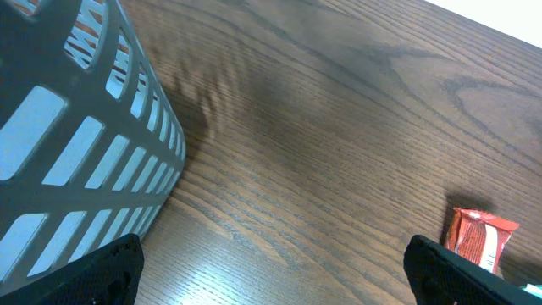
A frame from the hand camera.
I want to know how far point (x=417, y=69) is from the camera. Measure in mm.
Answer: 317 mm
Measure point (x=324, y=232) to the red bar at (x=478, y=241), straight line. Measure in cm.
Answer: 13.6 cm
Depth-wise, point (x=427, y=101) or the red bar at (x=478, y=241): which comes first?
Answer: the red bar at (x=478, y=241)
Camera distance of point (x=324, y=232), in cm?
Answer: 27.5 cm
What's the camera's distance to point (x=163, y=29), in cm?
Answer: 31.8 cm
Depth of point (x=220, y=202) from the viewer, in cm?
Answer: 27.7 cm
